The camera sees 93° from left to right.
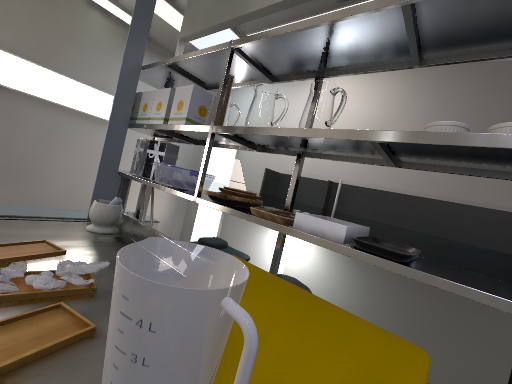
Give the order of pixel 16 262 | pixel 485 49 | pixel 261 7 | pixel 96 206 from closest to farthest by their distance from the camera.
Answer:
1. pixel 485 49
2. pixel 16 262
3. pixel 96 206
4. pixel 261 7

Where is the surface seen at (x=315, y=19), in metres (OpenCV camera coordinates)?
(0.177, -0.513, 0.725)

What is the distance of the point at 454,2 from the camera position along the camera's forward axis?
0.574m

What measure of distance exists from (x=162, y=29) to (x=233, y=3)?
139.9cm

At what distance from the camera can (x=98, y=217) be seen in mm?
1176

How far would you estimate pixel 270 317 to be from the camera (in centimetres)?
59.9

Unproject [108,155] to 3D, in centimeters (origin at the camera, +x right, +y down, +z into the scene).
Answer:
(-82.2, -20.3, 135.9)

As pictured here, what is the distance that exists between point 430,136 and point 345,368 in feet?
1.643

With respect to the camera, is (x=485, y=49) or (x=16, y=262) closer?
(x=485, y=49)

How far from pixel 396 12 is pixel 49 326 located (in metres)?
1.111

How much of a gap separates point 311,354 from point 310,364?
0.023m

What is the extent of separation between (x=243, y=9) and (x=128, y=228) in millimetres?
1383

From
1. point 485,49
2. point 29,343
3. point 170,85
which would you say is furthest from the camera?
point 170,85

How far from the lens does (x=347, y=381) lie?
0.453 metres

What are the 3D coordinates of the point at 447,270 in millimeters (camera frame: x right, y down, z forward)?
(459, 188, 584)

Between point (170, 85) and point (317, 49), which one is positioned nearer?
point (317, 49)

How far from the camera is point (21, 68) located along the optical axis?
1964 millimetres

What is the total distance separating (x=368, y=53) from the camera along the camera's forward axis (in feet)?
2.714

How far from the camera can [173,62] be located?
47.36 inches

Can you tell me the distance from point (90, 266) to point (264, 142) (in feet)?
2.451

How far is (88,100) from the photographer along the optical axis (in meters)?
2.341

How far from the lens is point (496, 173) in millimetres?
653

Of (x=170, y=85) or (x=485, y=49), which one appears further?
(x=170, y=85)
